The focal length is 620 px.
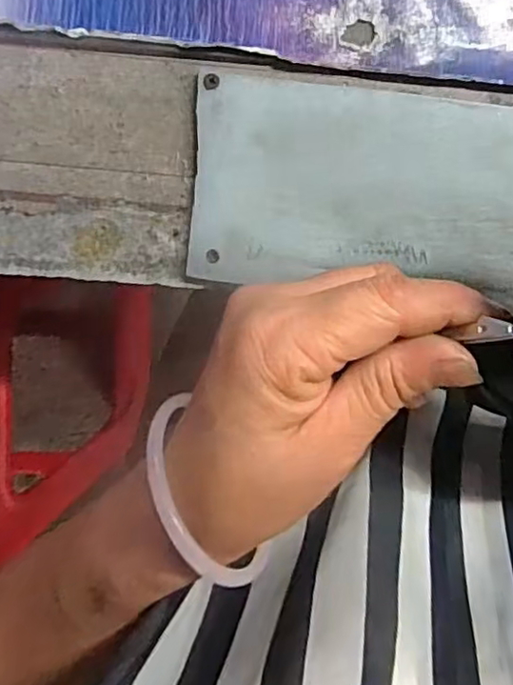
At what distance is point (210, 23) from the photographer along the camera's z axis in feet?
0.841

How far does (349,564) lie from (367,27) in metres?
0.227

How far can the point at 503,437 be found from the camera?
1.192ft

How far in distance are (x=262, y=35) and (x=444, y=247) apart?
4.98 inches

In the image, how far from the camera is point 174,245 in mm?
286

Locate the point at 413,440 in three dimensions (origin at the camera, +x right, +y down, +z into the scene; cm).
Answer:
(8.5, 4.7, 34.4)

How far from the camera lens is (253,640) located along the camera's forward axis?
274mm

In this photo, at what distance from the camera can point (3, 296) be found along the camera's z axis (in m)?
0.528

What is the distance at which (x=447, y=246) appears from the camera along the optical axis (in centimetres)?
26.6

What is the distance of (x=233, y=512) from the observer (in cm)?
20.8

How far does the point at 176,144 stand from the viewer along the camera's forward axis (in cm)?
27.5

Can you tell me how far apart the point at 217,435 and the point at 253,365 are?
25 mm

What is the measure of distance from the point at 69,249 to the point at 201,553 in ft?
0.468

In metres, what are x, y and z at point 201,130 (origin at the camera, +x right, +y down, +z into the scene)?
(-0.025, -0.095, 0.264)

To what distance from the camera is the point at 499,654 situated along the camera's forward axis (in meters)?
0.267

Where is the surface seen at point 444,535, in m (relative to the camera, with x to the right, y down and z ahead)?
(0.091, 0.085, 0.316)

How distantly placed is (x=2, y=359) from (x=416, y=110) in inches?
16.16
